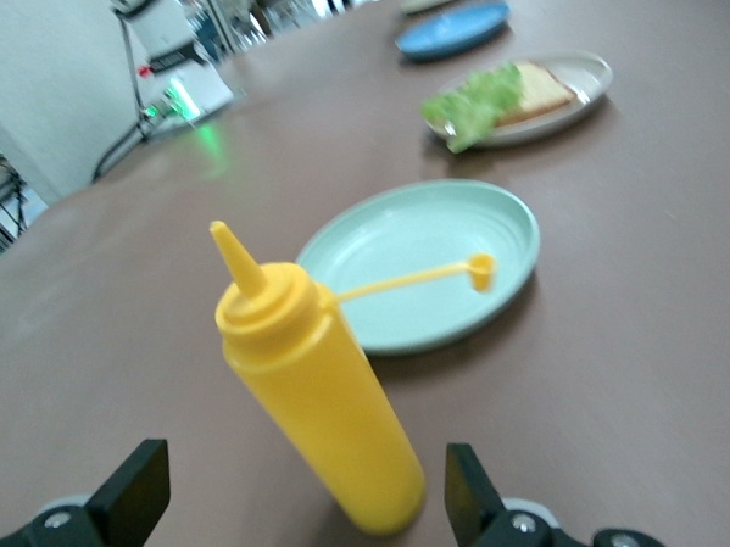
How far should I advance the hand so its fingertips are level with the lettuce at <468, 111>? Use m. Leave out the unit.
0.354

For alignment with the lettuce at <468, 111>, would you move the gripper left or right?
right

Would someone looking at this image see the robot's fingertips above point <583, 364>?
No

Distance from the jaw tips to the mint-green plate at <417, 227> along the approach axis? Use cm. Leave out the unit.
27.5

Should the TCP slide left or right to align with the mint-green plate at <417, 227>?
right

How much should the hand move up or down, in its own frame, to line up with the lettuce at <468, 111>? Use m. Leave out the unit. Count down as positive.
-0.198

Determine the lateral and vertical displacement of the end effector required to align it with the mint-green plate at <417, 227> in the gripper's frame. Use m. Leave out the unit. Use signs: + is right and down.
0.081, -0.077

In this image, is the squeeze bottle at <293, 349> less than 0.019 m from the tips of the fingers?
No

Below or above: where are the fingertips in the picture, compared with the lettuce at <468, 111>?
Below

